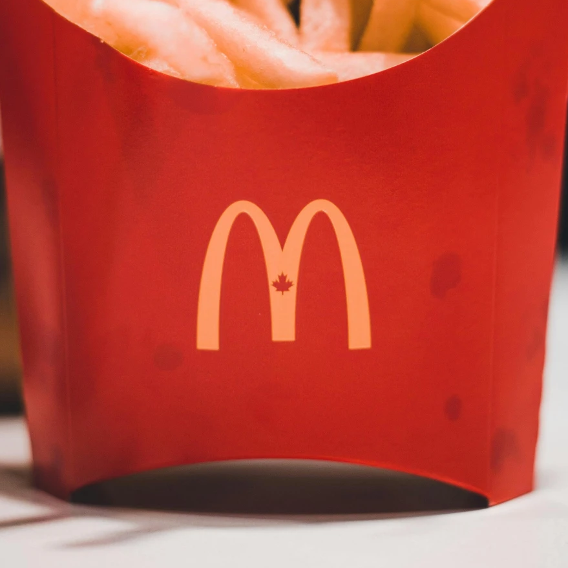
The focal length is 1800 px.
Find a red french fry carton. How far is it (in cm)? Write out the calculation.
Pixel: (289, 249)
Edges: (15, 262), (553, 235)
Size in the image = √((553 − 15)² + (262 − 235)²) = 539 px
Real size ≈ 9.6 cm
Depth = focal length × real size / size in the image = 1800 × 9.6 / 539 = 32.1 cm
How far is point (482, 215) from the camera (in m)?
0.322
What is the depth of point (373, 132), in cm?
31.6
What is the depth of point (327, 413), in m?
0.323
